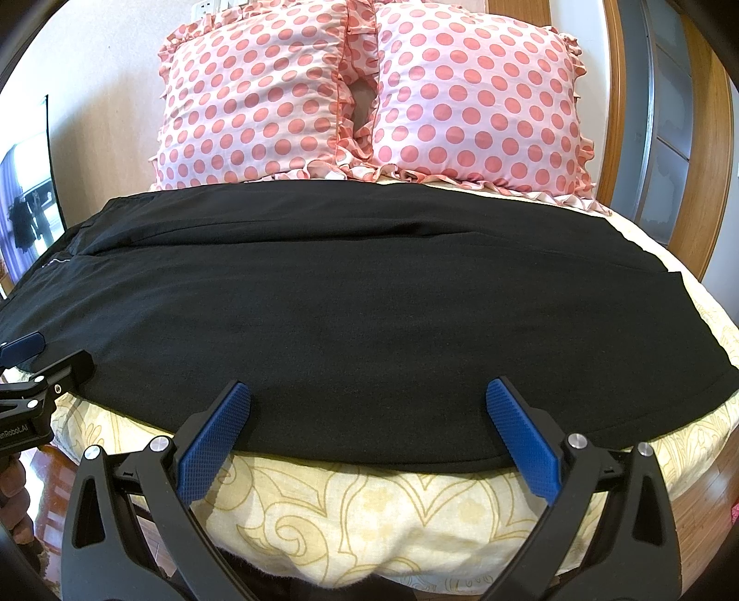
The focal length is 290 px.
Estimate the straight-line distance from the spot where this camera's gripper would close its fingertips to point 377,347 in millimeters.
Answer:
15

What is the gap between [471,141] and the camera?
14.43 inches

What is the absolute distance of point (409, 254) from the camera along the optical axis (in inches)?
7.67

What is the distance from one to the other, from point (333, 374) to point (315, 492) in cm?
5.3

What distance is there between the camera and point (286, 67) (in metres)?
0.366

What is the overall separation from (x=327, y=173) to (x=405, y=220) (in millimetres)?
244

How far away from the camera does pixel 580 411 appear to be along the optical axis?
0.099 meters

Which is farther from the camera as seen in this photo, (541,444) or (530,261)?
(530,261)

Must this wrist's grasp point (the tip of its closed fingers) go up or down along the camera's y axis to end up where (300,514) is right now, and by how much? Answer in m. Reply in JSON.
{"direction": "down", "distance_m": 0.037}

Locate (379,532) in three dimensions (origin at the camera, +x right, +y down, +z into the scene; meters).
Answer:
(0.003, 0.077, 0.071)

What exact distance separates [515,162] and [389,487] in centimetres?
45.9

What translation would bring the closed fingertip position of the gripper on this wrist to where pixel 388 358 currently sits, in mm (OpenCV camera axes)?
(8, -10, -1)

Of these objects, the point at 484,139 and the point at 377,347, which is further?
the point at 484,139

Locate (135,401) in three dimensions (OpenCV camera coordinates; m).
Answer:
(-0.122, 0.052, 0.103)

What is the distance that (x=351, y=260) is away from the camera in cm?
19.1

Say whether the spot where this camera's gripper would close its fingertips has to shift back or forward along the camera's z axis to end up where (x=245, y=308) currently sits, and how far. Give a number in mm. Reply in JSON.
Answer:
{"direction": "forward", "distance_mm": 25}

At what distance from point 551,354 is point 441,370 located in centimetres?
6.3

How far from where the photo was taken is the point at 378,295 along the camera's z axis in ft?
0.533

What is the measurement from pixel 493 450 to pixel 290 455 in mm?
79

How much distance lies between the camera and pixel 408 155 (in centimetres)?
40.6

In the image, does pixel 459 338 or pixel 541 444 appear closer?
pixel 541 444

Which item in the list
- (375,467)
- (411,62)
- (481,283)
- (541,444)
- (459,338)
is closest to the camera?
(541,444)

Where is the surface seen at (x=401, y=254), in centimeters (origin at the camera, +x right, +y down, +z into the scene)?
(2.2, -3.2, 19.5)

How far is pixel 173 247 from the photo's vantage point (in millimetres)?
222

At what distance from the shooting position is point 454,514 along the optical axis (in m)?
0.074

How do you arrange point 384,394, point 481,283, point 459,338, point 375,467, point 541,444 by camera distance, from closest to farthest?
point 541,444
point 375,467
point 384,394
point 459,338
point 481,283

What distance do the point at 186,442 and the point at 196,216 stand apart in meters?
0.299
